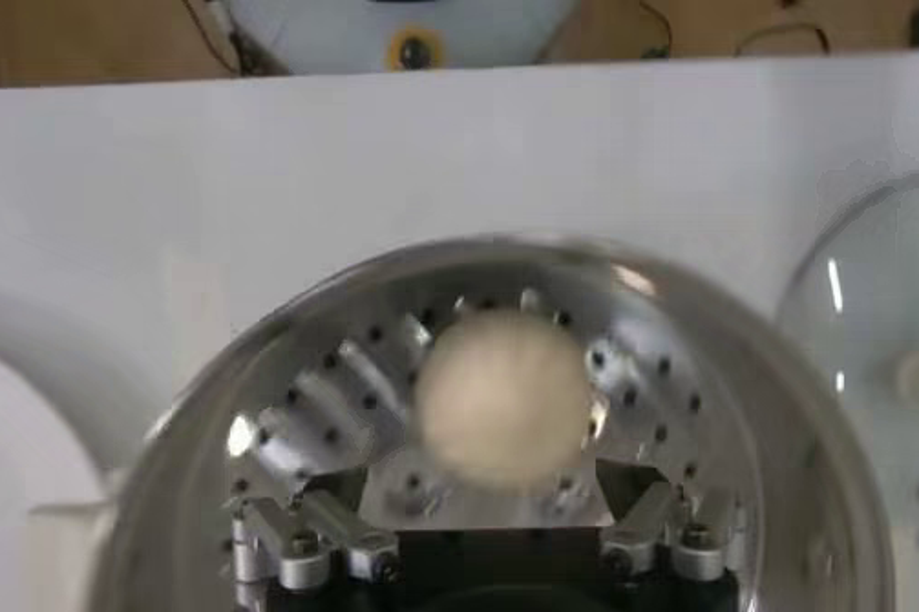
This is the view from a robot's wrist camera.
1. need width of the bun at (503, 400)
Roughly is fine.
8 centimetres
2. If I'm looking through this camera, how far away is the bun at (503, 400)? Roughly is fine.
24 centimetres
